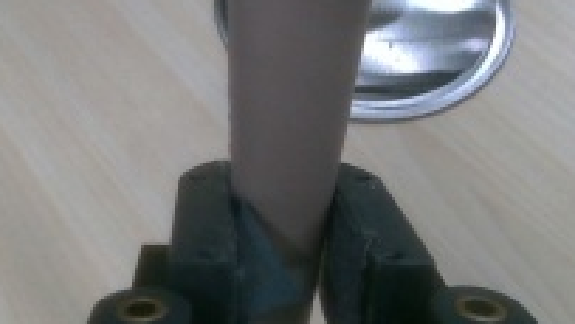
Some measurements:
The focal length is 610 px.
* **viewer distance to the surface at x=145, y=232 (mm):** 248
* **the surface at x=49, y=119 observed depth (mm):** 273
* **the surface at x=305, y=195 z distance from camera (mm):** 85
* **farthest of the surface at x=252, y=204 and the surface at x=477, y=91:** surface at x=477, y=91
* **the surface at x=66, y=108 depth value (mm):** 277
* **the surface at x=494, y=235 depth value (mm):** 258
